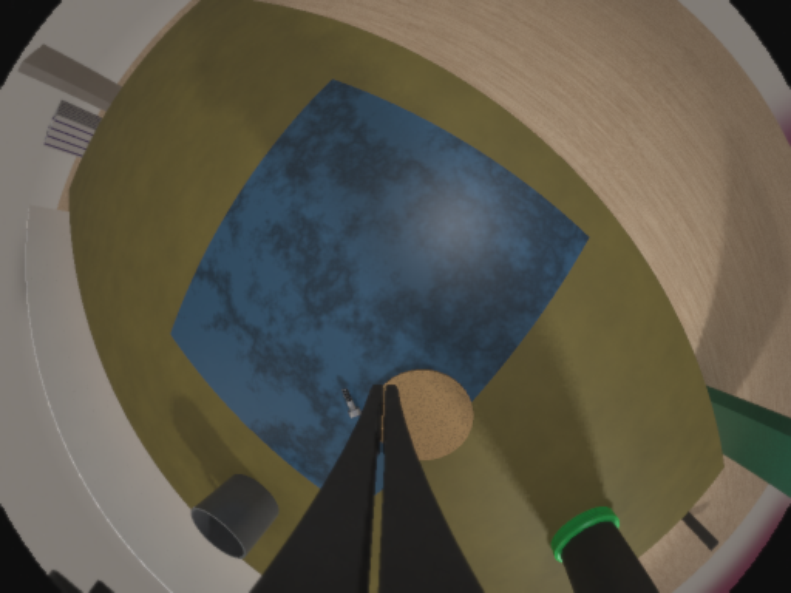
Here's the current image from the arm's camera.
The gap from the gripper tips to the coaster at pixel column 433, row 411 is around 4.4 in.
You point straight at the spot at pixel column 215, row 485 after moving 9.7 in left and 9.4 in down.
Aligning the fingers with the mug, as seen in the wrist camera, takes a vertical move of 7.6 in down.
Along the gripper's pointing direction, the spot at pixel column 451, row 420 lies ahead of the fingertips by 3.2 in.
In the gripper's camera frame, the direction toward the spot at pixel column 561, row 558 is down.
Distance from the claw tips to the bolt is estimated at 4.5 in.
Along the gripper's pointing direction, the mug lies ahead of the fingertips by 1.7 in.
